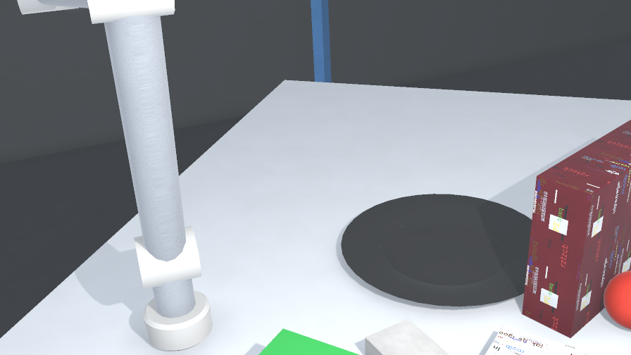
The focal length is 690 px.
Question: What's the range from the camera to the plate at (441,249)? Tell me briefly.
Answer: About 34.5 in.

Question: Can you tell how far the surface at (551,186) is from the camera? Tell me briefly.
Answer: The surface at (551,186) sits about 26.5 in away.

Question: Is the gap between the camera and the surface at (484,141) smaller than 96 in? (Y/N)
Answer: Y.

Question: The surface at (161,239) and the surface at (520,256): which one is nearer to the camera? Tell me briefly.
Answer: That's the surface at (161,239).

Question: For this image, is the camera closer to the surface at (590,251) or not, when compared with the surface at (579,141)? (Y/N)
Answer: Y.

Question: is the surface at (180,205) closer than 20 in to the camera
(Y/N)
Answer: N.

